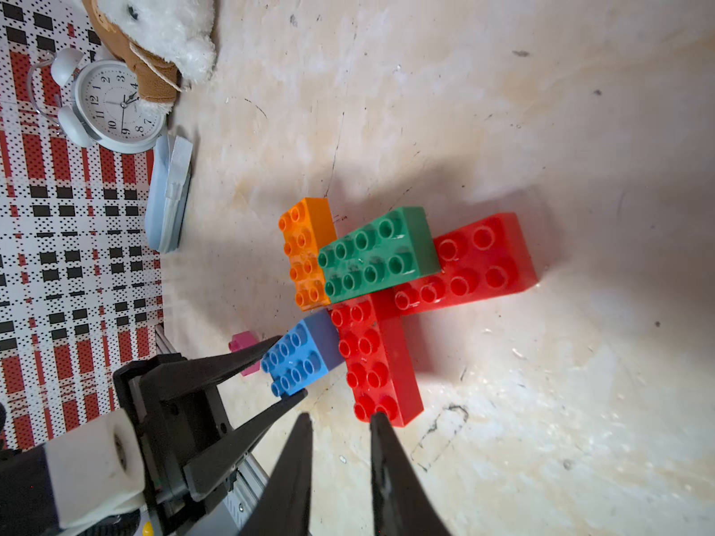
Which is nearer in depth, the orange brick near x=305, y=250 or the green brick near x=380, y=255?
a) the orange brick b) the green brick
b)
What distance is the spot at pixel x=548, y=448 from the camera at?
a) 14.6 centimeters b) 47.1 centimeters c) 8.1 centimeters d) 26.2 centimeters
a)
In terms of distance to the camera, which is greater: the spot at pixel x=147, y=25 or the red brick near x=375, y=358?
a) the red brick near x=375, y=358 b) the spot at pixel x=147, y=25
b)
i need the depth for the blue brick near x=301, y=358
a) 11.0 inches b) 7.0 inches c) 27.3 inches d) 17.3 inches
b)
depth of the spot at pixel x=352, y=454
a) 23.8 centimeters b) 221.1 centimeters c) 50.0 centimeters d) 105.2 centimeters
a)
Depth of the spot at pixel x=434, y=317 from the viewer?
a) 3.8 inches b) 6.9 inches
b)
